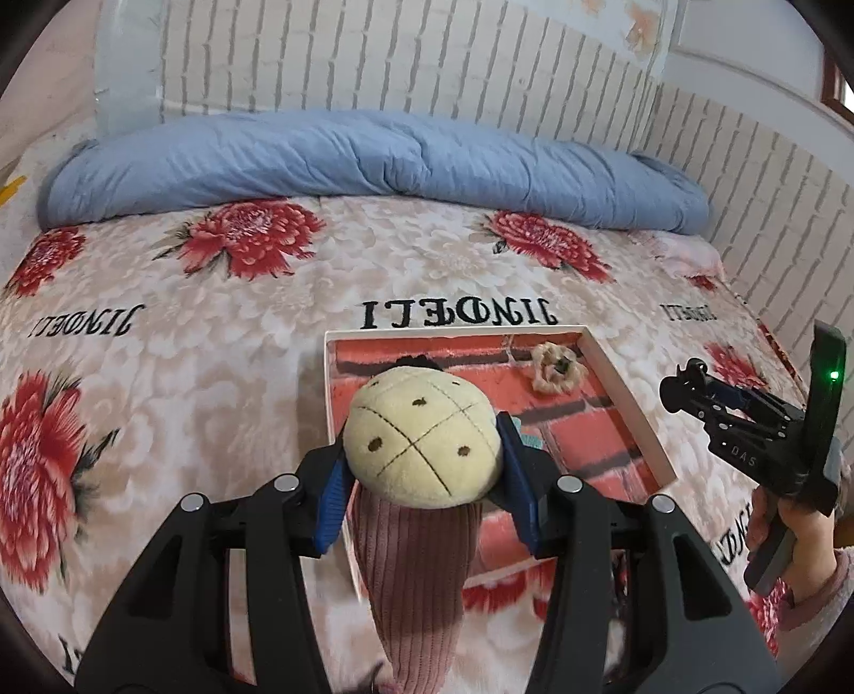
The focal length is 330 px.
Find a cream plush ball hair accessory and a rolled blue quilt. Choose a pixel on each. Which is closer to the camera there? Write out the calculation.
Cream plush ball hair accessory: pixel (422, 446), depth ≈ 8.5 cm
Rolled blue quilt: pixel (374, 160), depth ≈ 57.4 cm
Comparison: 8.5 < 57.4
Answer: cream plush ball hair accessory
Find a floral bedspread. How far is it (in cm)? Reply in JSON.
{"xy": [160, 374], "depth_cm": 26.0}
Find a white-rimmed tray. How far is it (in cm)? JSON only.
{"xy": [625, 390], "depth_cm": 34.0}
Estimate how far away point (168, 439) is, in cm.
21.9
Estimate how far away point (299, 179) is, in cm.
55.0
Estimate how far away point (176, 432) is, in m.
0.227
